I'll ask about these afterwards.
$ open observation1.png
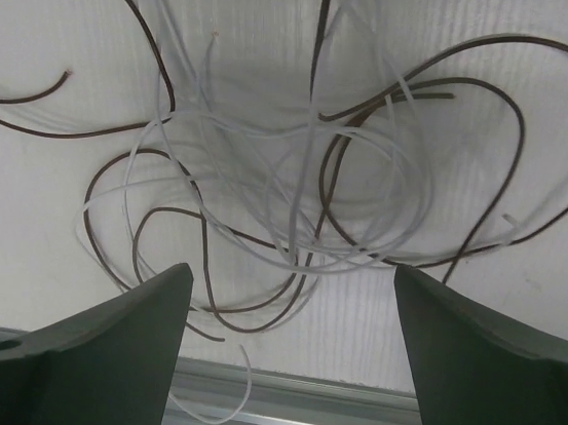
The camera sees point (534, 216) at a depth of 156 millimeters.
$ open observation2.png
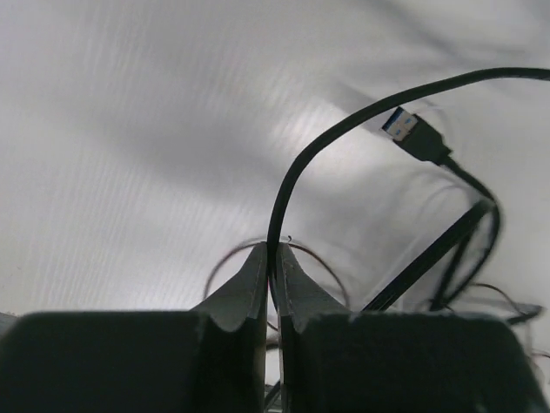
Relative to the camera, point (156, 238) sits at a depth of 198 millimeters.
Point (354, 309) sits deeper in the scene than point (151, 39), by 70 millimeters.
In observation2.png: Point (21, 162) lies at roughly 175 millimeters from the camera.
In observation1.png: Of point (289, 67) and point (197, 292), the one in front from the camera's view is point (289, 67).
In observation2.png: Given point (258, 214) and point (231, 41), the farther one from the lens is point (258, 214).
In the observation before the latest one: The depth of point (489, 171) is 151 millimeters.
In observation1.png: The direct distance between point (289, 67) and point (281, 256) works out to 83 millimeters.
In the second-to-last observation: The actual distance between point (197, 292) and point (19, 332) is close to 134 millimeters.
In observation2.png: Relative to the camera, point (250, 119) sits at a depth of 182 millimeters.
